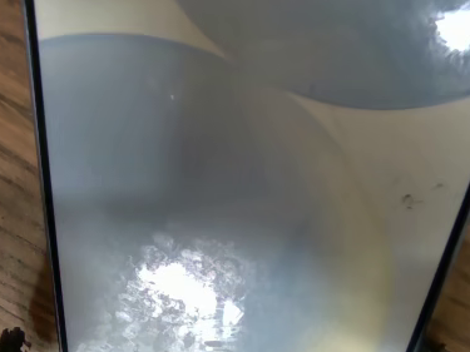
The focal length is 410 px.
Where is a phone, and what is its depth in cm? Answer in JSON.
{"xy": [270, 127], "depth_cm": 7.4}
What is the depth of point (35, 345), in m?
0.103
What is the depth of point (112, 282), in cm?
9.1
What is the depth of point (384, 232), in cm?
8.1
